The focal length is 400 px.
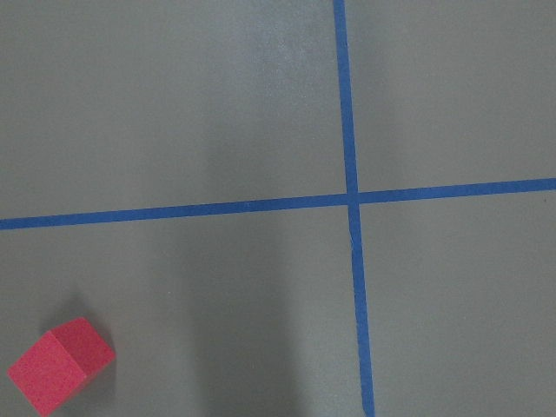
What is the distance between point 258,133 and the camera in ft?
1.19

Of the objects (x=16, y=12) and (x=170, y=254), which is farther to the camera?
(x=16, y=12)

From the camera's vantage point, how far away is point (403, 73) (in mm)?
353

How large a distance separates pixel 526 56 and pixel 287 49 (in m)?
0.21

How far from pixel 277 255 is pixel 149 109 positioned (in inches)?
7.07

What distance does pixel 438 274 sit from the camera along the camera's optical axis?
1.129ft

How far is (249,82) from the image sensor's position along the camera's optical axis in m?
0.36

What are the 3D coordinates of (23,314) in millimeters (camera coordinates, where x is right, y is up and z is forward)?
(-239, -100, 374)

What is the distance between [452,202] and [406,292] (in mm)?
87

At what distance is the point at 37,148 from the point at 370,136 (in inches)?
12.23

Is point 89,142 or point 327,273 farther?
point 89,142

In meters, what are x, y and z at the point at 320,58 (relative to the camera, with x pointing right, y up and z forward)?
(0.038, 0.133, 0.360)

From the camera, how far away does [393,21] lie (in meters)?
0.35

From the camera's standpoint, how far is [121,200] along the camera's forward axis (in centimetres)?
37.0

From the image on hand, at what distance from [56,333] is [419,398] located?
0.31 meters

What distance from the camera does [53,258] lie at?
0.37m

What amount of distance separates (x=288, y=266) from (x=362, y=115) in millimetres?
148

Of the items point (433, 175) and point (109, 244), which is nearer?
point (433, 175)

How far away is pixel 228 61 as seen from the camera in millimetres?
367

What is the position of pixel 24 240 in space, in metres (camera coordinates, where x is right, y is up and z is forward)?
(-0.239, -0.031, 0.377)

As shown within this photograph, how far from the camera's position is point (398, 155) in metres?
0.35
